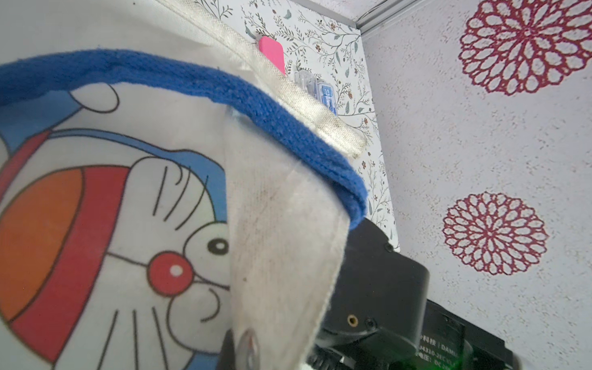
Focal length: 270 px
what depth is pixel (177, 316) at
approximately 3.9 inches
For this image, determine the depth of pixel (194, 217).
approximately 4.6 inches
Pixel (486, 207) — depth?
approximately 26.5 inches
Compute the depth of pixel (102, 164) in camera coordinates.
approximately 4.4 inches
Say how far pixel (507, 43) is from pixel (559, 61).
approximately 3.4 inches
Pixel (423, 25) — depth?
approximately 27.6 inches
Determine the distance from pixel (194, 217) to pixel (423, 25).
approximately 30.2 inches
